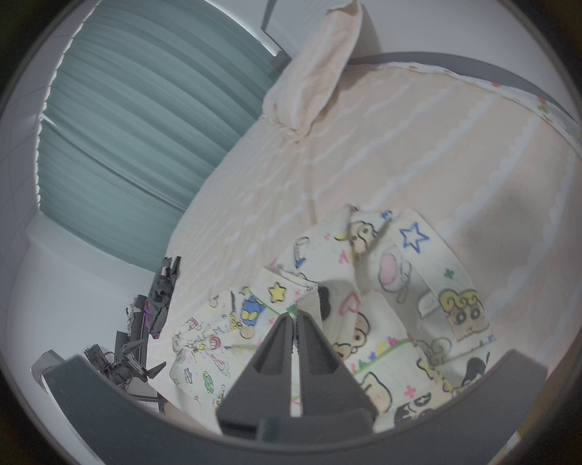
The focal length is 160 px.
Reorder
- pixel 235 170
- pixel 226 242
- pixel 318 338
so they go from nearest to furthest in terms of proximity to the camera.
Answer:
pixel 318 338 → pixel 226 242 → pixel 235 170

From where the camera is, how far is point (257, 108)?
1.158m

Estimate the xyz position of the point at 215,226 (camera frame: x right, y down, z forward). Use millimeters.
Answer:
(-243, -18, 480)

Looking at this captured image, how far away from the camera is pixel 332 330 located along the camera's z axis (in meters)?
0.114

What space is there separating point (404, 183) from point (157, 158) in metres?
1.846

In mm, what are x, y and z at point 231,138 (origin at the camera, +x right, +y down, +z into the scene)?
(-548, -865, 1262)

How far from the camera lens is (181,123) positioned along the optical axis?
3.361ft

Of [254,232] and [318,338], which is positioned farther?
[254,232]

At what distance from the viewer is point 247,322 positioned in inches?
6.77

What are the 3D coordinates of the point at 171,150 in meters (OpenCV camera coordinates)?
(-1.118, -0.769, 1.142)

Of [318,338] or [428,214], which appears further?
[428,214]

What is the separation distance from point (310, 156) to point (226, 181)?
0.489 meters

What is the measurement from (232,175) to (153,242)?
200.0 centimetres

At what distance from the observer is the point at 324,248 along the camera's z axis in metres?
0.147

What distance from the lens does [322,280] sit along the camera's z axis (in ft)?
0.459

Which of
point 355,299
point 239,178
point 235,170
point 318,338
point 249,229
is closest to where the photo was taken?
point 318,338

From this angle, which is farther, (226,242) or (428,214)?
(226,242)

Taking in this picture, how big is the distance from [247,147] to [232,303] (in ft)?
2.273

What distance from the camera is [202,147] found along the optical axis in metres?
1.228

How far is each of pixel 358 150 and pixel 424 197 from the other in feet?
0.424

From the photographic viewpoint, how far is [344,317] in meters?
0.116

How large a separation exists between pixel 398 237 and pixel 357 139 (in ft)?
0.608

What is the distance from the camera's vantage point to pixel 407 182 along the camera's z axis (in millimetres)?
147
